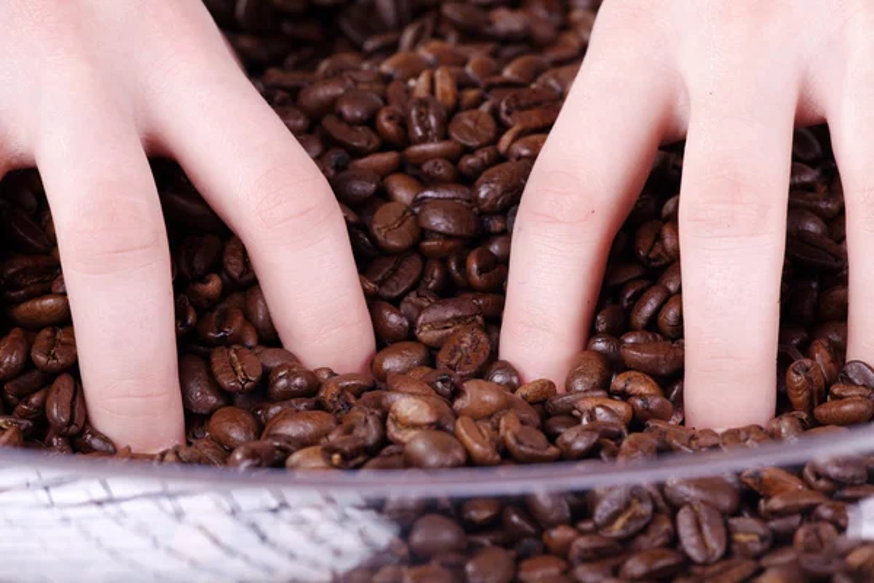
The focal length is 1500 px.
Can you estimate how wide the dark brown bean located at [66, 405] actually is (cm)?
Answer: 0.6 centimetres or so.
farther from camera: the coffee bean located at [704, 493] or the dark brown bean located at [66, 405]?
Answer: The dark brown bean is more distant.
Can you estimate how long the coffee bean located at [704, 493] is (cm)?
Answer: It's about 1.0 centimetres long.
